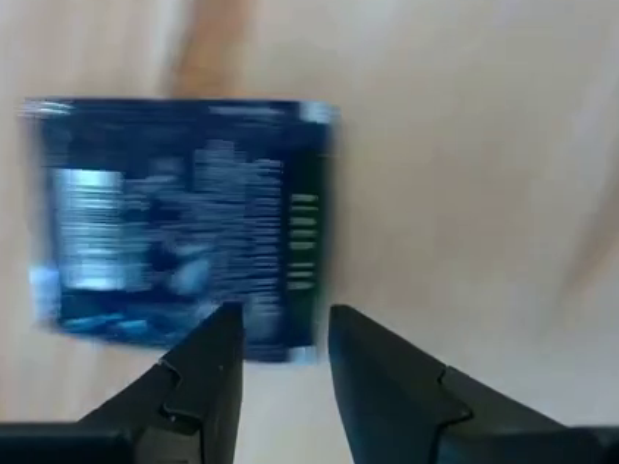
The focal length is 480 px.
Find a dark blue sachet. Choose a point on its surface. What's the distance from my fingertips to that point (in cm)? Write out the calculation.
Where the fingertips would meet: pixel (294, 330), depth ~ 11.0 cm
Dark blue sachet: pixel (179, 219), depth ~ 12.3 cm
Ahead = object depth - fingertip depth = 12.3 - 11.0 = 1.3 cm
Right of the fingertips ~ -2.8 cm
Down from the fingertips ~ -2.6 cm
Distance = sqrt(ahead**2 + right**2 + down**2) = sqrt(1.3**2 + (-2.8)**2 + (-2.6)**2) = 4.0 cm
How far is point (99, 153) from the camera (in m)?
0.122
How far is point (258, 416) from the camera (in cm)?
13.9
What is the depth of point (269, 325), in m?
0.128
